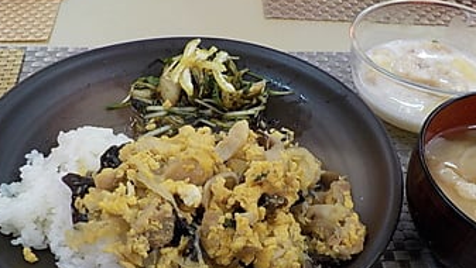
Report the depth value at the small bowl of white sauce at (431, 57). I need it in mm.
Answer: about 644 mm
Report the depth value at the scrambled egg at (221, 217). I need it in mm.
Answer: about 478 mm
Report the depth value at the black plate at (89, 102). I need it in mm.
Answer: about 591 mm
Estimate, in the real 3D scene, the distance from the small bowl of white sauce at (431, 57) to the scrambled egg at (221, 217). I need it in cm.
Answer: about 24.2 cm
